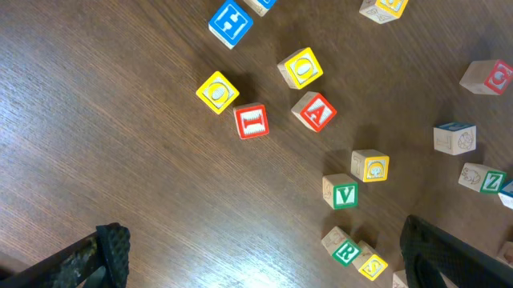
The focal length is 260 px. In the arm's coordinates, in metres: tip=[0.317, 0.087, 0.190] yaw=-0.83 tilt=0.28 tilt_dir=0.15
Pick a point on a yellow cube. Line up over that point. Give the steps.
Yellow cube: at (369, 160)
Going straight down, the gripper lands at: (227, 134)
Error right in the image ≈ 0.158 m
Error up in the image ≈ -0.028 m
Image right, in the arm's axes = (cos(yaw), sin(yaw)) = (cos(-0.83), sin(-0.83)) = (0.675, -0.738)
Image up, in the arm's axes = (-sin(yaw), cos(yaw)) = (0.738, 0.675)
Move = error right × image right + error up × image up = 0.158 × (0.675, -0.738) + (-0.028) × (0.738, 0.675) = (0.086, -0.136) m
Target = tip + move = (0.317, 0.087) + (0.086, -0.136) = (0.403, -0.049) m
Distance to move = √(0.086² + (-0.136)²) = 0.161 m
Lined up before moving (within 0.02 m)? 0.161 ≥ 0.02, so no
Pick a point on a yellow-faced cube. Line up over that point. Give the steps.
Yellow-faced cube: at (218, 93)
Going straight down, the gripper lands at: (227, 134)
Error right in the image ≈ -0.009 m
Error up in the image ≈ 0.046 m
Image right, in the arm's axes = (cos(yaw), sin(yaw)) = (cos(-0.83), sin(-0.83)) = (0.675, -0.738)
Image up, in the arm's axes = (-sin(yaw), cos(yaw)) = (0.738, 0.675)
Move = error right × image right + error up × image up = -0.009 × (0.675, -0.738) + 0.046 × (0.738, 0.675) = (0.028, 0.038) m
Target = tip + move = (0.317, 0.087) + (0.028, 0.038) = (0.345, 0.125) m
Distance to move = √(0.028² + 0.038²) = 0.047 m
Lined up before moving (within 0.02 m)? 0.047 ≥ 0.02, so no
